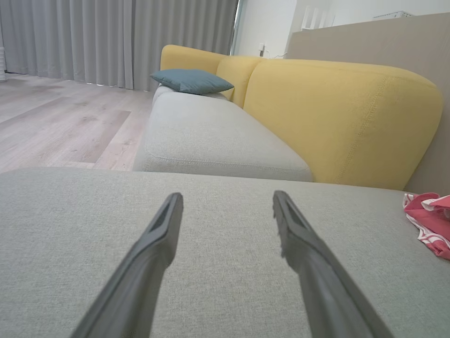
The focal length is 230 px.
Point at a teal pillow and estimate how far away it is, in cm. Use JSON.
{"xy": [191, 81], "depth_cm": 160.7}
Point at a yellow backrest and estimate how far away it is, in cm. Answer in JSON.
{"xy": [352, 113], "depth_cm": 66.8}
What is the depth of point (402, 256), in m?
0.33
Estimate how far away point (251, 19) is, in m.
2.60
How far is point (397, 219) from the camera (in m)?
0.43
